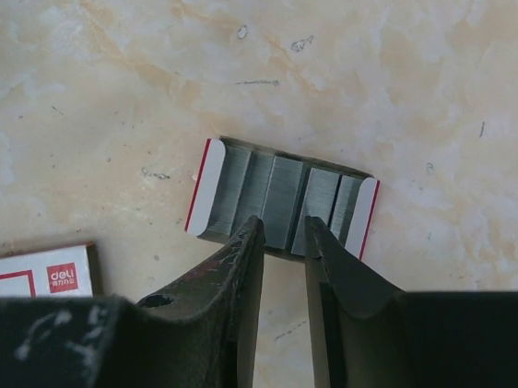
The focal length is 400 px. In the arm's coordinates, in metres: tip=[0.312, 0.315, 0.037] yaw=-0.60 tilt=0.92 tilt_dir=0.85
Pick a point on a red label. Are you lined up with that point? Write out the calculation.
Red label: pixel (61, 273)
Where the gripper would land if lowered vertically: (281, 221)
Gap right in the picture ≈ -0.082 m
Gap up in the picture ≈ -0.018 m
Picture right, in the arm's axes = (cos(yaw), sin(yaw)) = (cos(-0.60), sin(-0.60)) = (0.825, -0.565)
Picture up, in the arm's axes = (-sin(yaw), cos(yaw)) = (0.565, 0.825)
Move = gap right * picture right + gap up * picture up = -0.082 * (0.825, -0.565) + (-0.018) * (0.565, 0.825) = (-0.078, 0.031) m
Target = tip + move = (0.312, 0.315) + (-0.078, 0.031) = (0.234, 0.346) m
Distance to move = sqrt((-0.078)^2 + 0.031^2) = 0.084 m
Lined up (within 0.02 m)? 0.084 >= 0.02, so no
